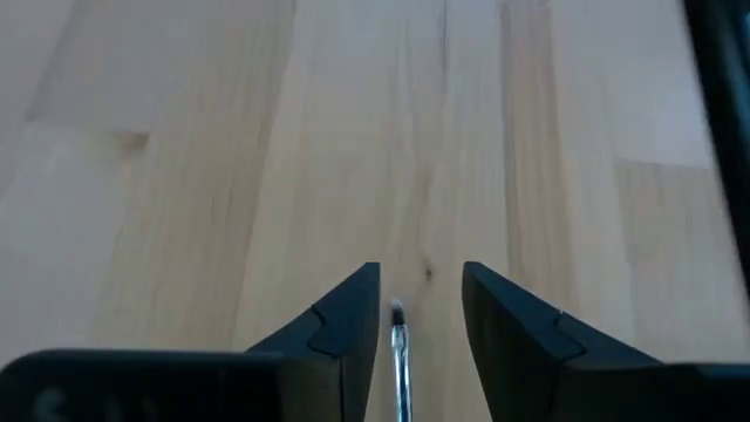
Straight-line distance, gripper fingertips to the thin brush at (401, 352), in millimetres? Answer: 31 mm.
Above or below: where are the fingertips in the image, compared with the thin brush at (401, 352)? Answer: Above.
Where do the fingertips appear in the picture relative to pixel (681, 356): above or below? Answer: Above.
